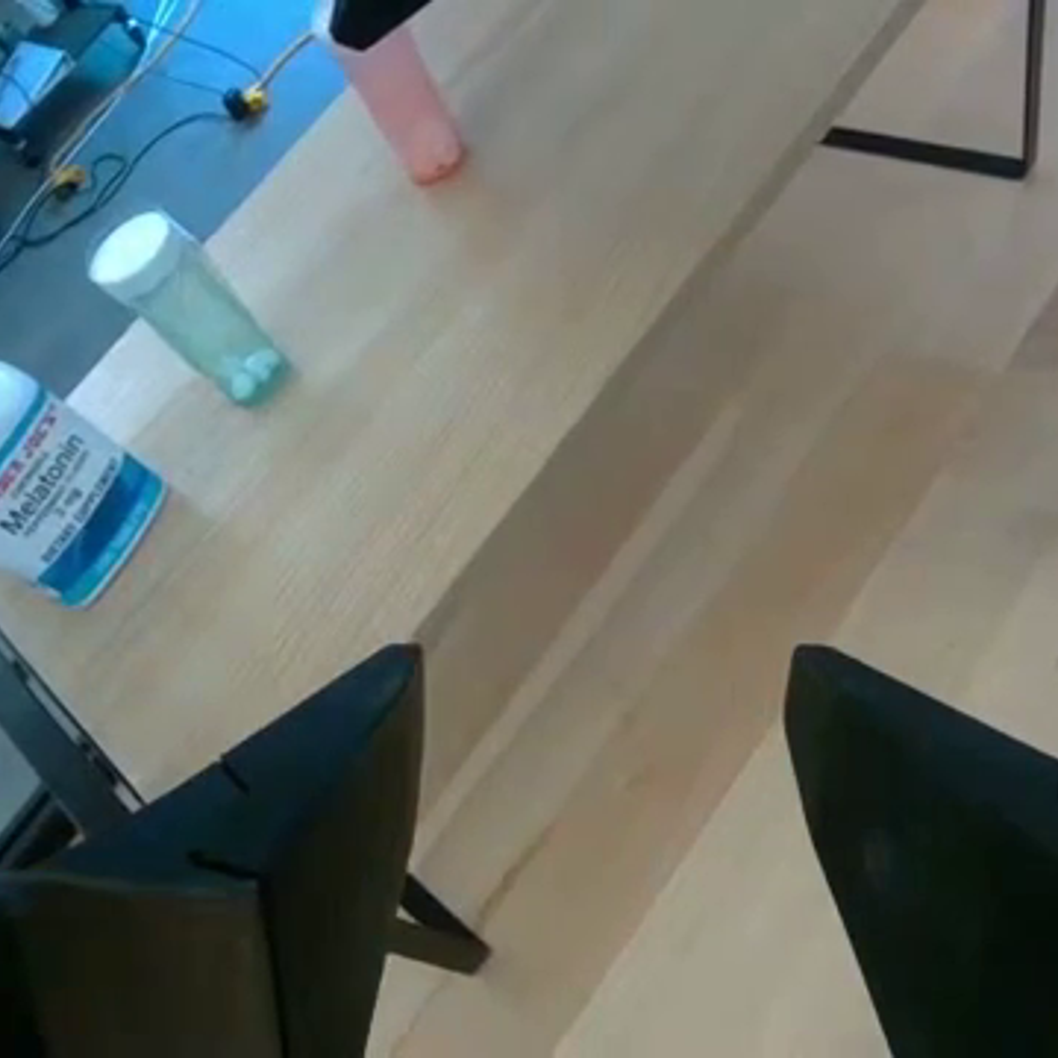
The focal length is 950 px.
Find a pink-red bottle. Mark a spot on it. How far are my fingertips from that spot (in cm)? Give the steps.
Where the fingertips would meet: at (605, 704), depth ~ 11.0 cm
Pink-red bottle: at (386, 72), depth ~ 29.5 cm
Forward = object depth - fingertip depth = 29.5 - 11.0 = 18.5 cm
Right of the fingertips ~ -5.1 cm
Down from the fingertips ~ -16.4 cm
Total distance = sqrt(forward**2 + right**2 + down**2) = sqrt(18.5**2 + (-5.1)**2 + (-16.4)**2) = 25.2 cm
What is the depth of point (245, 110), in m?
2.625
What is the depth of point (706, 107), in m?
0.294
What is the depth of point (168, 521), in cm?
29.8
